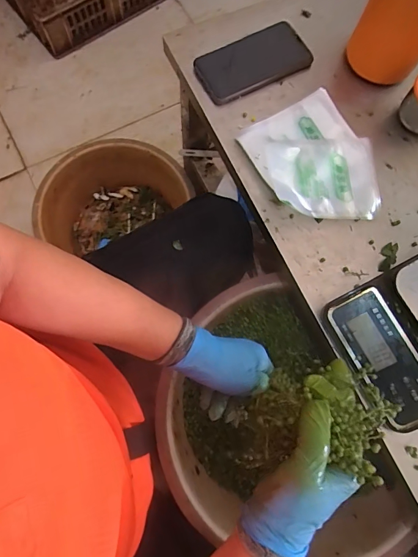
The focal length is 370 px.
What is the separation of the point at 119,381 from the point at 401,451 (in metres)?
0.312

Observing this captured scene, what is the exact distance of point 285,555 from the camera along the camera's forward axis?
273 mm

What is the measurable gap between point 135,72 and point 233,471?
107.1 cm

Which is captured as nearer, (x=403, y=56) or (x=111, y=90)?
(x=403, y=56)

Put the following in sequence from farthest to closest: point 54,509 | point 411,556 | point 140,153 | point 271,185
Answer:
point 140,153 > point 411,556 > point 271,185 > point 54,509

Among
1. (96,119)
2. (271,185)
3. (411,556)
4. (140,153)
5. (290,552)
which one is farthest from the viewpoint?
(96,119)

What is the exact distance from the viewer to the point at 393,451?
0.395 metres

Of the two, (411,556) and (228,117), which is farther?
(411,556)

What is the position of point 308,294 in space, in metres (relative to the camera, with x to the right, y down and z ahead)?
(0.117, 0.018, 0.436)

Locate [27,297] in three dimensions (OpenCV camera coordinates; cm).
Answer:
(-15.4, 1.6, 31.6)

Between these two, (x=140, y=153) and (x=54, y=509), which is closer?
(x=54, y=509)

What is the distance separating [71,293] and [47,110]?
934mm

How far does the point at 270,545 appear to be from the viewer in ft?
0.903

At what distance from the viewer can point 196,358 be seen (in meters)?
0.364

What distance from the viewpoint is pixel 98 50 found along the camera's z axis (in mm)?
1106

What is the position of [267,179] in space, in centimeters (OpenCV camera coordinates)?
(7.2, -12.1, 45.5)

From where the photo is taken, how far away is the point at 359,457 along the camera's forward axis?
0.935ft

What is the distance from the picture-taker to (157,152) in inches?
33.62

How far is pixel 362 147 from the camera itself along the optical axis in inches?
19.26

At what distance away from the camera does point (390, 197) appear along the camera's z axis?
1.553 feet

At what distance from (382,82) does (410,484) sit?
0.516m

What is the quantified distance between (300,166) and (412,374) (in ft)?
0.877

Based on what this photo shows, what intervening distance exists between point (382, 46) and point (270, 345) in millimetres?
423
